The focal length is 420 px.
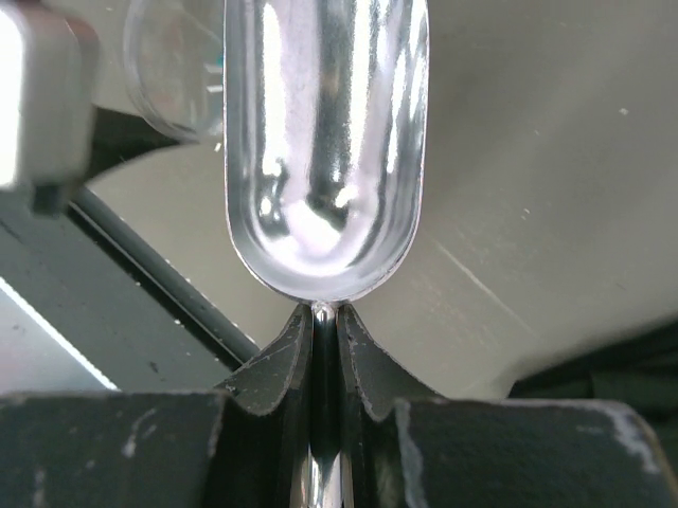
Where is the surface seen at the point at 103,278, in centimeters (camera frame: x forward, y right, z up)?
(40.4, -23.1, -2.1)

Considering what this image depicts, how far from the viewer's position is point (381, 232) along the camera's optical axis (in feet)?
0.432

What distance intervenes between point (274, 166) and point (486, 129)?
0.211m

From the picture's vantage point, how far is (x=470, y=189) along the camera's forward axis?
30.0 centimetres

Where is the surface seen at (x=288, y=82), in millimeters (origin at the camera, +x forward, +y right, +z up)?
(121, -15, 51)

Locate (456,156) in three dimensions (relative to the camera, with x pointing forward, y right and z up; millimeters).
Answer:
(297, 84, 73)

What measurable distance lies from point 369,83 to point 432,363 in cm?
26.9

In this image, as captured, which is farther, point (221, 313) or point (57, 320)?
point (57, 320)

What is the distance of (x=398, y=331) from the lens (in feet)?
1.123

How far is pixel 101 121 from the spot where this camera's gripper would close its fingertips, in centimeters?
15.5

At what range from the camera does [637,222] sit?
278mm

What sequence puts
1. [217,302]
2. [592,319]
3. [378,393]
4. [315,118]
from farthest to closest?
[217,302]
[592,319]
[315,118]
[378,393]

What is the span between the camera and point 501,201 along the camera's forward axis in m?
0.297

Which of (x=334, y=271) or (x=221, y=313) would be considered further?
(x=221, y=313)

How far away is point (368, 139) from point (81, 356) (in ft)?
1.438

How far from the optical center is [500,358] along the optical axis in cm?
32.6

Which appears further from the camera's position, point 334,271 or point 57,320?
point 57,320

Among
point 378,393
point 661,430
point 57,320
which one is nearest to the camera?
point 378,393

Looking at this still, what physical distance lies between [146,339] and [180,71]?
25.0 centimetres

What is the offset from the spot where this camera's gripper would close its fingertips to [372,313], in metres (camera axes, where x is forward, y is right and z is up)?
(0.195, 0.031, -0.026)

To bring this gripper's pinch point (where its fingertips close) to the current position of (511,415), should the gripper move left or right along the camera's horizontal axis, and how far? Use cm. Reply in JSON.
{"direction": "right", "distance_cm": 1.8}

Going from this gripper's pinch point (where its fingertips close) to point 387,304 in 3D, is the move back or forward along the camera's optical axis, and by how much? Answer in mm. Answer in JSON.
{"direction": "forward", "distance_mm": 190}

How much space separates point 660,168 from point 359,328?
263mm

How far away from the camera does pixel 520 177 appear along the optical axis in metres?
0.289

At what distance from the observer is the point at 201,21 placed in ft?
1.039

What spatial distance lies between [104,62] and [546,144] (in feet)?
1.179

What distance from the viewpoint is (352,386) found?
80 millimetres
